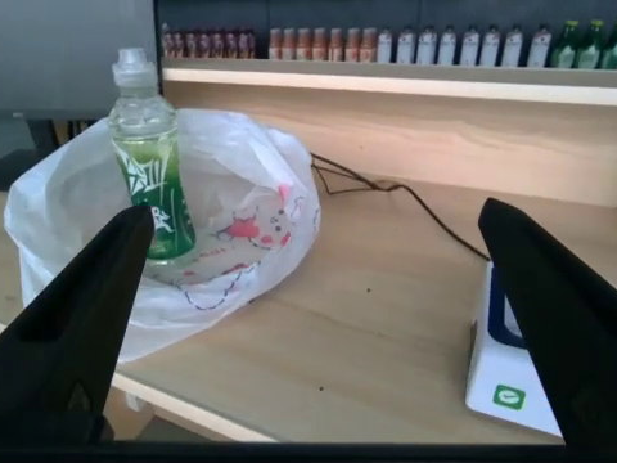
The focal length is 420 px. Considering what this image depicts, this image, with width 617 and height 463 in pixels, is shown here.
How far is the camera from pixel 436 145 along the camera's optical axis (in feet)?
2.165

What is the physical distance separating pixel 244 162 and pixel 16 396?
1.594 ft

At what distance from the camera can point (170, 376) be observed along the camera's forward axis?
34.9 cm

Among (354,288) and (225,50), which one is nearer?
(354,288)

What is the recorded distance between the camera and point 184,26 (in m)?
2.225

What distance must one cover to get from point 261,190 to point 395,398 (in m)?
0.326

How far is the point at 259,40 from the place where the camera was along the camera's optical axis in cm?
211.6

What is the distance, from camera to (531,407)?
29.3 centimetres

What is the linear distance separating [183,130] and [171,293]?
21.7 centimetres

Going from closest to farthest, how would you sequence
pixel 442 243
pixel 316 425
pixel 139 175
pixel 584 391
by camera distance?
pixel 584 391
pixel 316 425
pixel 139 175
pixel 442 243

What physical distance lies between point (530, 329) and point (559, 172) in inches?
23.74

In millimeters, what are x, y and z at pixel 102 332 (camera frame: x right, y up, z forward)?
(-43, -21, 85)

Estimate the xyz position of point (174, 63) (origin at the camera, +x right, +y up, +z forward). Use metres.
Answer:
(-0.222, 0.278, 0.688)

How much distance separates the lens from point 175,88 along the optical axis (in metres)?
0.766

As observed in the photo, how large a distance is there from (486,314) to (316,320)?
0.501 ft

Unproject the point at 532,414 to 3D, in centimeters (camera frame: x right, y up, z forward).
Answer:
(15.3, -12.5, 29.5)

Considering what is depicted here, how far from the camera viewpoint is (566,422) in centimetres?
8.8

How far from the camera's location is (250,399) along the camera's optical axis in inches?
13.05

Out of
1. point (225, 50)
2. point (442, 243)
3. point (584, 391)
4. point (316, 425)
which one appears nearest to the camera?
point (584, 391)

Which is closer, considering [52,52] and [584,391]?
[584,391]

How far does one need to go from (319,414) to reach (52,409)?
281 mm

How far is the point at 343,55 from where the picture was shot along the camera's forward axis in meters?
1.875

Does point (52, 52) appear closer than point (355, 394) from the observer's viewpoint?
No
